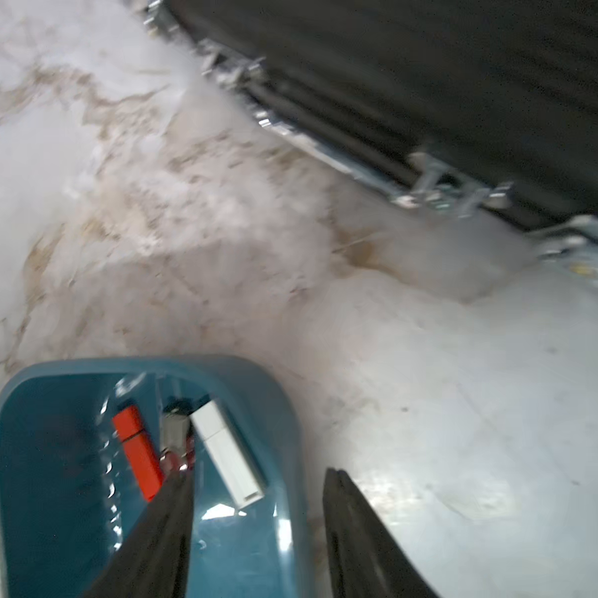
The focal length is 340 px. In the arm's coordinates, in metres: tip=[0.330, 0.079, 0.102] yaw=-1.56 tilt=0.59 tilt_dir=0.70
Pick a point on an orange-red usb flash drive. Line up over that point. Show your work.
Orange-red usb flash drive: at (138, 449)
Going straight down, the gripper lands at: (326, 399)
Offset right in the picture ≈ -0.114 m
Offset up in the picture ≈ -0.041 m
Picture right, in the arm's axes = (cos(yaw), sin(yaw)) = (cos(-1.56), sin(-1.56)) = (0.011, -1.000)
Picture up, in the arm's axes = (-sin(yaw), cos(yaw)) = (1.000, 0.011)
Move = offset right × picture right + offset up × picture up = -0.114 × (0.011, -1.000) + (-0.041) × (1.000, 0.011) = (-0.042, 0.114) m
Target = tip + move = (0.330, 0.079) + (-0.042, 0.114) = (0.288, 0.193) m
Distance to move = √((-0.042)² + 0.114²) = 0.121 m
Already lined up (within 0.02 m)? 0.121 ≥ 0.02, so no
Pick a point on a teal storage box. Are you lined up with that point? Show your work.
Teal storage box: at (69, 499)
Going straight down, the gripper lands at: (326, 399)
Offset right in the picture ≈ -0.152 m
Offset up in the picture ≈ -0.068 m
Picture right, in the arm's axes = (cos(yaw), sin(yaw)) = (cos(-1.56), sin(-1.56)) = (0.011, -1.000)
Picture up, in the arm's axes = (-sin(yaw), cos(yaw)) = (1.000, 0.011)
Move = offset right × picture right + offset up × picture up = -0.152 × (0.011, -1.000) + (-0.068) × (1.000, 0.011) = (-0.070, 0.151) m
Target = tip + move = (0.330, 0.079) + (-0.070, 0.151) = (0.260, 0.230) m
Distance to move = √((-0.070)² + 0.151²) = 0.166 m
Lined up (within 0.02 m)? 0.166 ≥ 0.02, so no
